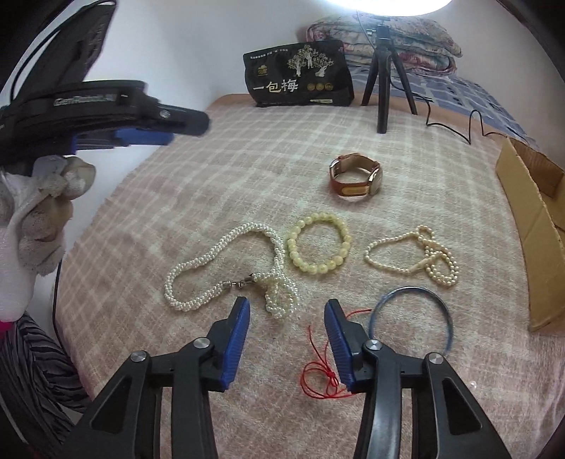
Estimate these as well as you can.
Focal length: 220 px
[request] Identify the one closer to the camera: the spot at pixel (355, 216) or the spot at pixel (270, 341). Format: JSON
[reply] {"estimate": "spot at pixel (270, 341)"}
[request] Give me the range from the camera to the spot at pixel (393, 341). Report lengths in centimeters. Format: JSON
[reply] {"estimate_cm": 12.9}
[request] how much deeper in the frame is the spot at pixel (225, 122) than the spot at pixel (242, 367)
Report lengths in centimeters. Format: JSON
[reply] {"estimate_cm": 28.3}
